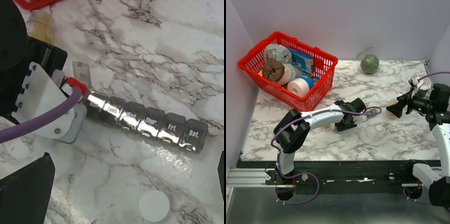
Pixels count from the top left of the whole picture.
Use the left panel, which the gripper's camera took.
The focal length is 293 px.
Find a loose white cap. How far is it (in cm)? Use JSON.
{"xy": [154, 206], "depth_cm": 35.6}
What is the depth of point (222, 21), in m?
0.44
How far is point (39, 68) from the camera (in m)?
0.28
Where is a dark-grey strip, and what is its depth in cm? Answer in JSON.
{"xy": [145, 125], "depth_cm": 37.9}
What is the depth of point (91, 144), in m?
0.41
